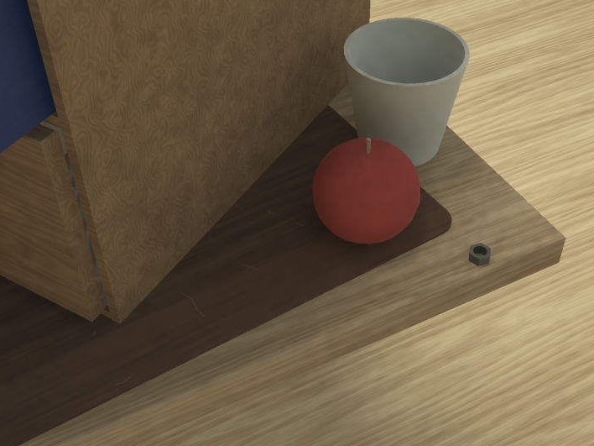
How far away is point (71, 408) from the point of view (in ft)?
1.521

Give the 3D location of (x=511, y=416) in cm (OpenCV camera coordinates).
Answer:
(31.4, 28.3, 124.3)

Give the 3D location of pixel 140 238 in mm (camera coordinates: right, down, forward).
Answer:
(-91, 9, 492)

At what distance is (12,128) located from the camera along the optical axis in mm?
387

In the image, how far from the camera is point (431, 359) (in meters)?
1.319

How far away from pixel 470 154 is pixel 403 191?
0.125 metres

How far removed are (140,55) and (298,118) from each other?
207mm

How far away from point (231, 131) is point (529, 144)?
1.264 metres

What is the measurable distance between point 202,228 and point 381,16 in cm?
161.2

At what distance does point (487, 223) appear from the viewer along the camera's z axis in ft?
1.852

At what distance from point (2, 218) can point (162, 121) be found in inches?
4.16

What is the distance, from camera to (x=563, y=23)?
6.632 feet

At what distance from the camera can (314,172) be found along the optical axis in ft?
1.974

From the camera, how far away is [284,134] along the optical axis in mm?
611

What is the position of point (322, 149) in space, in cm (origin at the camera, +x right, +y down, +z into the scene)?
(1.9, -5.4, 62.0)

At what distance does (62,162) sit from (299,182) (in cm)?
20.8

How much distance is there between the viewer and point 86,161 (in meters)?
0.424

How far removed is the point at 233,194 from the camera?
0.574m
